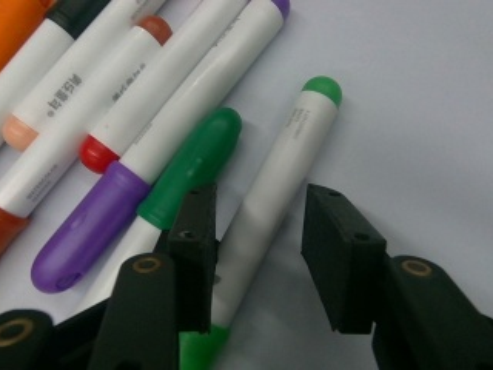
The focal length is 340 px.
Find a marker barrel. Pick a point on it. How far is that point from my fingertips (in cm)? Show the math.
Where the fingertips would meet: at (254, 204), depth ≈ 11.2 cm
Marker barrel: at (46, 99), depth ≈ 12.2 cm
Forward = object depth − fingertip depth = 12.2 − 11.2 = 1.0 cm
Right of the fingertips ≈ -7.5 cm
Down from the fingertips ≈ -3.8 cm
Distance = √(forward² + right² + down²) = √(1.0² + (-7.5)² + (-3.8)²) = 8.5 cm
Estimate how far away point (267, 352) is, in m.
0.11
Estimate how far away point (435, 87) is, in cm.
12.7
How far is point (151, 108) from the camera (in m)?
0.12
